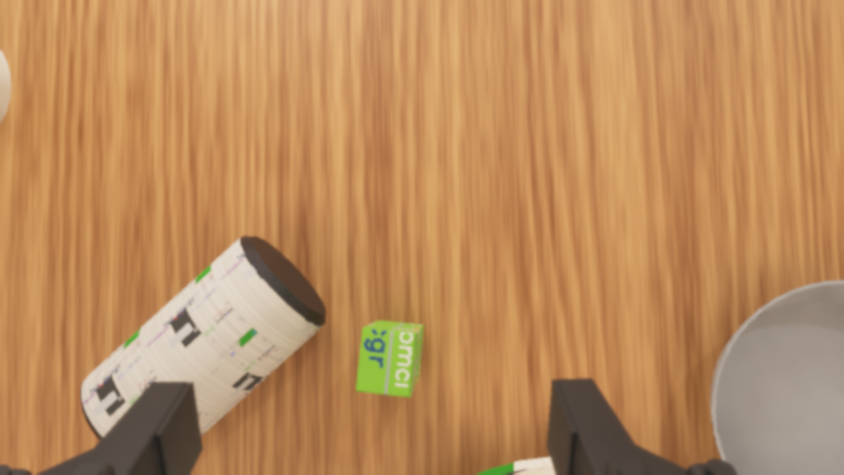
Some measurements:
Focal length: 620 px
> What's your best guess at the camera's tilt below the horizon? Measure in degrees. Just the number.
84
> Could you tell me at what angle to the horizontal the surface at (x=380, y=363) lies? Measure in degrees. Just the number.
0
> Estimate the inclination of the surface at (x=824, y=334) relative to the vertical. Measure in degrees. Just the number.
90
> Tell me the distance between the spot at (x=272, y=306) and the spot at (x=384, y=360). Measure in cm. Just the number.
6
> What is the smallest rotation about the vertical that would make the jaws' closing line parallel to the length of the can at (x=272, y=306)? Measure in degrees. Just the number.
42
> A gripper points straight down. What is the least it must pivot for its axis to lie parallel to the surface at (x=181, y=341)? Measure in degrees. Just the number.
80
